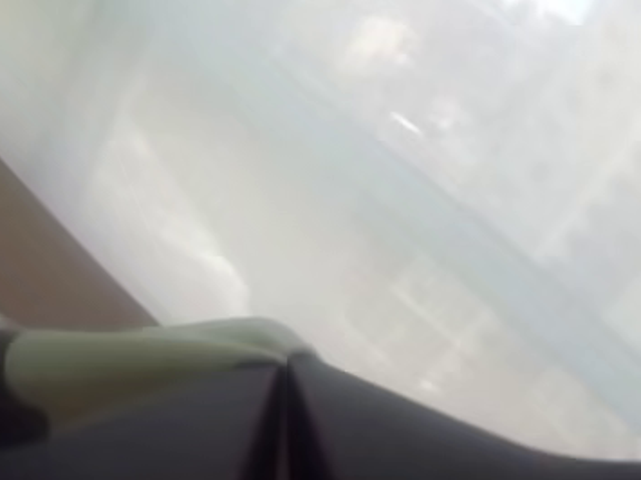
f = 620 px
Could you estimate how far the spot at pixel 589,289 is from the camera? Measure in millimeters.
I'd estimate 639mm.
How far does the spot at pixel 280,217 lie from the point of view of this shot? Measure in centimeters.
Depth: 78.8cm.
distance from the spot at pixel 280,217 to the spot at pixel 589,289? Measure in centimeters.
I'd say 38.7cm.
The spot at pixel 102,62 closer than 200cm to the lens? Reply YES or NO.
YES
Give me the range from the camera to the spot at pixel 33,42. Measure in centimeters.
The spot at pixel 33,42 sits about 89.3cm away.
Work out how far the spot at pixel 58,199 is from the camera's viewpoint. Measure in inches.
It's 37.4in away.
